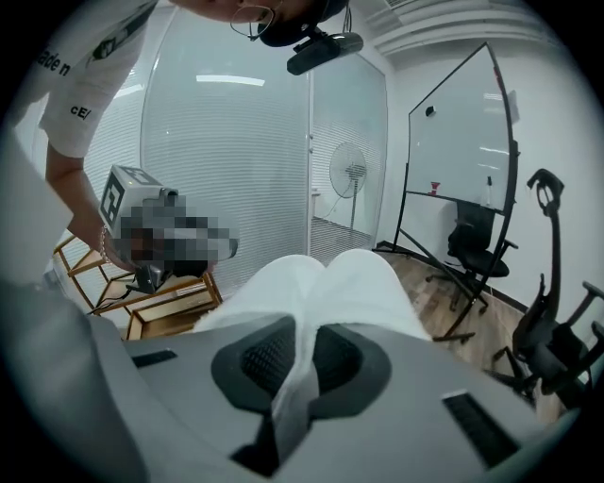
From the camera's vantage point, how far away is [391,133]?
125.1cm

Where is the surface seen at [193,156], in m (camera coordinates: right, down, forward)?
(-0.623, -0.490, 0.600)

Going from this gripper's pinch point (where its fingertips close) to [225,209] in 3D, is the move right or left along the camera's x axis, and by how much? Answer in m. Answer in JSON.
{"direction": "left", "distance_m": 0.487}

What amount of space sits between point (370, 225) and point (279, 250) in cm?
110.9

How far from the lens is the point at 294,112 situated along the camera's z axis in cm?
77.3

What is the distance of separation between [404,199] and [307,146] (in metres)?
1.14

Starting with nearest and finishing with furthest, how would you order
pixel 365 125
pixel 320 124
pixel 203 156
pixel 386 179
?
pixel 203 156, pixel 320 124, pixel 365 125, pixel 386 179

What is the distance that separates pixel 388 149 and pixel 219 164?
169.8cm

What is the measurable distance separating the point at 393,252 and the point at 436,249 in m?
0.54

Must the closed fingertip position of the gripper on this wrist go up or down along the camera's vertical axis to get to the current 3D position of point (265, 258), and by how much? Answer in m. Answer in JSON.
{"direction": "down", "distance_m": 0.063}

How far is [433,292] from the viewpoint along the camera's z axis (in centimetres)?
101.3

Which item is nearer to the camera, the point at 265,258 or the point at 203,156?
the point at 203,156

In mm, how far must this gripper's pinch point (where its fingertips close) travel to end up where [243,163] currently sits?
921

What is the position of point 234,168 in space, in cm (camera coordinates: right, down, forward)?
(-42.3, -45.0, 74.0)

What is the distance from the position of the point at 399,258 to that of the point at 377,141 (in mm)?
1430

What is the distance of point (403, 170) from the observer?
1374 mm

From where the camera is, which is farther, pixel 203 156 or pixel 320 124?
pixel 320 124

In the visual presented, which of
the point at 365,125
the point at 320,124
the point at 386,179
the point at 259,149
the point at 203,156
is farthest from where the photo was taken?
the point at 386,179

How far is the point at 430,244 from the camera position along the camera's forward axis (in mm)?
1355

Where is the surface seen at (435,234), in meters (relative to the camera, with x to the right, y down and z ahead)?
(1.486, -0.105, 1.288)

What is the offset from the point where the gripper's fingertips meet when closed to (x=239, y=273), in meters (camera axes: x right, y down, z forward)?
(-0.474, 0.163, 0.864)

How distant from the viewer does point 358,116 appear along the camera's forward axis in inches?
39.65

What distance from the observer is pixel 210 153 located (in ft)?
2.11

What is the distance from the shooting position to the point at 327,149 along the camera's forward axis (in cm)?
98.9

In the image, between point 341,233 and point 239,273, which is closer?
point 239,273

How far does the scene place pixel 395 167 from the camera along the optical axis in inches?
56.51

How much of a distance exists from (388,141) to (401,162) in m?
0.29
